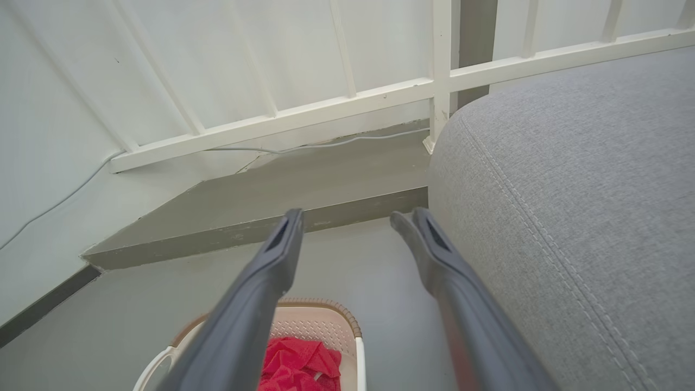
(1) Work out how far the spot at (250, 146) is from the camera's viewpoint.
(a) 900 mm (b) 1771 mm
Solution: a
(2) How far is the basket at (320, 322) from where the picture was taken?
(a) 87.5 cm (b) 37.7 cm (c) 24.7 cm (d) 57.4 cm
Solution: b
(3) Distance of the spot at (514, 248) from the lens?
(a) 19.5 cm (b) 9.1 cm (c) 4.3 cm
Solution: a
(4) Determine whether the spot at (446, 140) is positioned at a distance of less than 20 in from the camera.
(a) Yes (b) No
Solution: a
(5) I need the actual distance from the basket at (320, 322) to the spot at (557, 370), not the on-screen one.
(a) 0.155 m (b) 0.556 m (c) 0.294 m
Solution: c
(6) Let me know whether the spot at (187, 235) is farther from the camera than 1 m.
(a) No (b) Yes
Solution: a
